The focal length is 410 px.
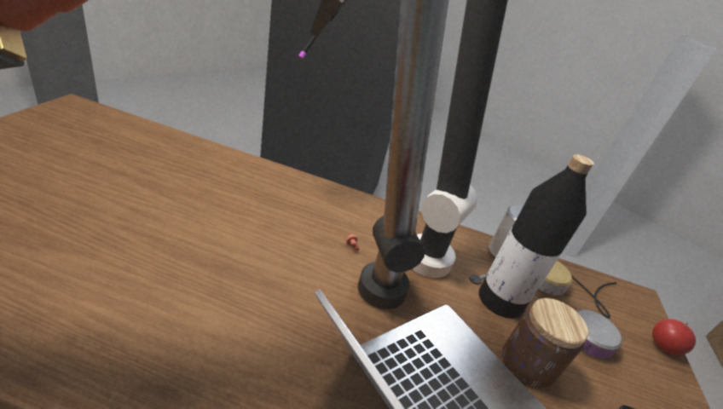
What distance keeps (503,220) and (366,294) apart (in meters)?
0.350

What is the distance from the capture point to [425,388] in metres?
0.583

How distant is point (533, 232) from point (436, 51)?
0.342 meters

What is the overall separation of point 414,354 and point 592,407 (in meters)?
0.287

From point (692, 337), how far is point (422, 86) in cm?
68.2

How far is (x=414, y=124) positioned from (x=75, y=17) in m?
2.345

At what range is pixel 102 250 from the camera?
2.241 ft

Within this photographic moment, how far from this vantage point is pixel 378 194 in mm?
2464

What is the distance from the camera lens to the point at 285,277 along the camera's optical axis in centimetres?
71.8

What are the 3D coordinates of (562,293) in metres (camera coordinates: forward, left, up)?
(0.823, -0.403, -0.179)

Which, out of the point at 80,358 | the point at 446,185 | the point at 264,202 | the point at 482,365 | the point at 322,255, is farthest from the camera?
the point at 264,202

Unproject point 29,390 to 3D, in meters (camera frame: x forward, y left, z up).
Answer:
(0.489, 0.396, -0.222)

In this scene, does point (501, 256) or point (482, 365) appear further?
point (501, 256)

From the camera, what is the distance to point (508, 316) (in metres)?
0.745

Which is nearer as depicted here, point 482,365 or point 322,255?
point 482,365

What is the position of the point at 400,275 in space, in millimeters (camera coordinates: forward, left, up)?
(690, -65, -120)

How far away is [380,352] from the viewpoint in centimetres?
61.8

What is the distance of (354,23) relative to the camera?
61.92 inches

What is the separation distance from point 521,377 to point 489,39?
0.511 m

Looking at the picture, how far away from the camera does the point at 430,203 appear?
2.377 ft

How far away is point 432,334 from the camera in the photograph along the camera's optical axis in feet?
2.188

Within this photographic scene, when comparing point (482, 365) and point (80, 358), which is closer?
point (80, 358)

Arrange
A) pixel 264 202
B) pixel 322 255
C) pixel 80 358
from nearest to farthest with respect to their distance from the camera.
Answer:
pixel 80 358 → pixel 322 255 → pixel 264 202
